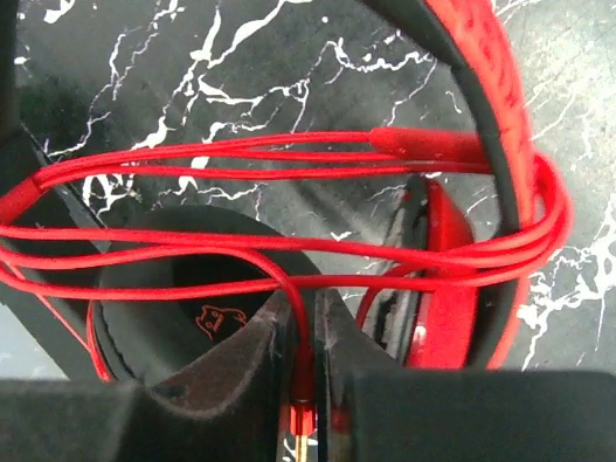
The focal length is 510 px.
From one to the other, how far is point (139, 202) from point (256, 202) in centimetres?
8.7

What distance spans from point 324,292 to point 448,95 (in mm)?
181

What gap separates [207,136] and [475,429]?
0.305 m

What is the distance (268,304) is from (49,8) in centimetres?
31.5

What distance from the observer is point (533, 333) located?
0.932 ft

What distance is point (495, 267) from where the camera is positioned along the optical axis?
12.5cm

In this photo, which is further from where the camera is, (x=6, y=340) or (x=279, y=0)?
(x=6, y=340)

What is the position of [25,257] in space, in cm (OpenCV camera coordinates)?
(-8.6, 0.8, 15.8)

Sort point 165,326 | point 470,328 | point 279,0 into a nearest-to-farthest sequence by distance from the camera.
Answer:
1. point 470,328
2. point 165,326
3. point 279,0

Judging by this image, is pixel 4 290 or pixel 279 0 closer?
pixel 279 0

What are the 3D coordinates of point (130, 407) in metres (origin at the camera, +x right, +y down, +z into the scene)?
(-0.013, 0.013, 0.038)

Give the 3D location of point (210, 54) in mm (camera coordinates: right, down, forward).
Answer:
(-58, -106, 303)

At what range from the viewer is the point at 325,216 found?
0.307 metres

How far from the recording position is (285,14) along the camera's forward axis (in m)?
0.282

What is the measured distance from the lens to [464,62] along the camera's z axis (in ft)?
0.313

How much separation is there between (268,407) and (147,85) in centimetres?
27.5

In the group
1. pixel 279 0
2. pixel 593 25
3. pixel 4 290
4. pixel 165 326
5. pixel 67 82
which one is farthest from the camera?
pixel 4 290

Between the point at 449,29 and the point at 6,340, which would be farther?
the point at 6,340

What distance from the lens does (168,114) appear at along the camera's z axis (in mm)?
323

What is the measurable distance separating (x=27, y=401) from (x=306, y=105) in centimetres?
27.3

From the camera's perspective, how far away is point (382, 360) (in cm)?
8.4

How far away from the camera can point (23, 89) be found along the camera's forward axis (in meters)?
0.356

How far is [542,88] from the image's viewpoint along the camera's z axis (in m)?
0.249
